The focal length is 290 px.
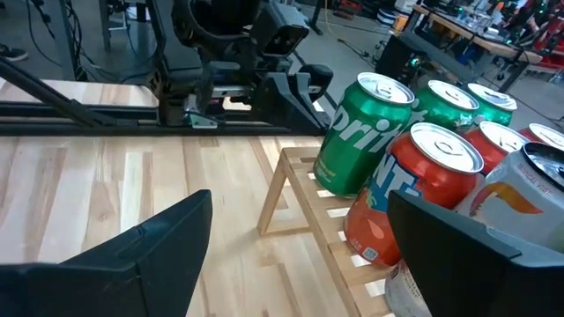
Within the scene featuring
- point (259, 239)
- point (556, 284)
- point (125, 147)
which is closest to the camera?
point (556, 284)

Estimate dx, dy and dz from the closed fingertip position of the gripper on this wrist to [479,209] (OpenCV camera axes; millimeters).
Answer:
(106, 13, 56)

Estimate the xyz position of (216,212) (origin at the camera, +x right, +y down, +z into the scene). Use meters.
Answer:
(-0.101, 0.091, 0.461)

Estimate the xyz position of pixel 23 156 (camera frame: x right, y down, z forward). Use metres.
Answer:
(-0.401, 0.001, 0.445)

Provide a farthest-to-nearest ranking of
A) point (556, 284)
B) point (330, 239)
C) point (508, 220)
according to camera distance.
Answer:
point (330, 239) > point (508, 220) > point (556, 284)

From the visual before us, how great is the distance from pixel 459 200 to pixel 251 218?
33.0 cm

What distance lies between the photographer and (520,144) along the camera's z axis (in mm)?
241

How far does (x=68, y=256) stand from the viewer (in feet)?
1.160

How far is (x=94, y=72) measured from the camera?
1481 millimetres

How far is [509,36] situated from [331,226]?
3510 millimetres

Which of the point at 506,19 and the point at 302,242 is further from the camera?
the point at 506,19

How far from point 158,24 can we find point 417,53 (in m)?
3.244

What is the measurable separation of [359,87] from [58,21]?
4.922 ft

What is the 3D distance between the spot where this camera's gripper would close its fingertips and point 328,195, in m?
0.210

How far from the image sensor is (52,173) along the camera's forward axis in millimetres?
436

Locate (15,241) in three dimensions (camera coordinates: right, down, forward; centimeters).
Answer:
(-32.6, 10.7, 35.1)

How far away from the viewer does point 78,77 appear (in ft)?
4.551

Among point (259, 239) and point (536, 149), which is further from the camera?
point (259, 239)

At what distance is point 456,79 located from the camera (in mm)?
2965

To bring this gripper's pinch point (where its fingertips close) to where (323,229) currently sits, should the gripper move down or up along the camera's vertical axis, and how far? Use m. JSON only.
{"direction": "down", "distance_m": 0.053}

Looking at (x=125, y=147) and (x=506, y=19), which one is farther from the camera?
(x=506, y=19)

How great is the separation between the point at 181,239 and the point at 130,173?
453mm

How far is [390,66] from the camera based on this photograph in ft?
10.966

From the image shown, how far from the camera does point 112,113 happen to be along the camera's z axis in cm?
54.7

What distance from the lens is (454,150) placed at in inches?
8.03

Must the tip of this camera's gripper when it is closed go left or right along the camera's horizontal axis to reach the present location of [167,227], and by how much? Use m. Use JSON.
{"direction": "left", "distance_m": 0.039}

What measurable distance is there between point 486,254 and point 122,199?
469mm
